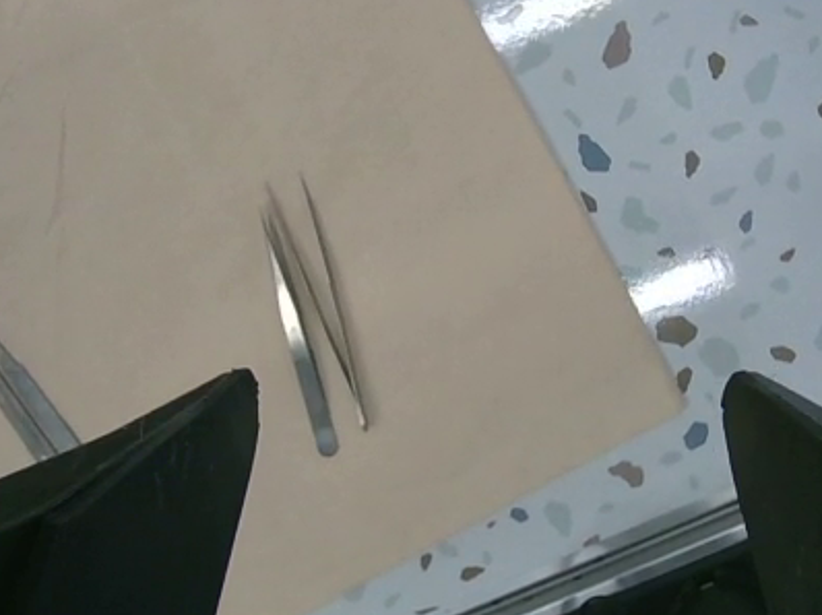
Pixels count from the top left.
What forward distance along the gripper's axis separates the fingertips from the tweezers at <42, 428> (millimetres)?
roughly 130 mm
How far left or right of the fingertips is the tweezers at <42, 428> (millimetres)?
left by 233 mm
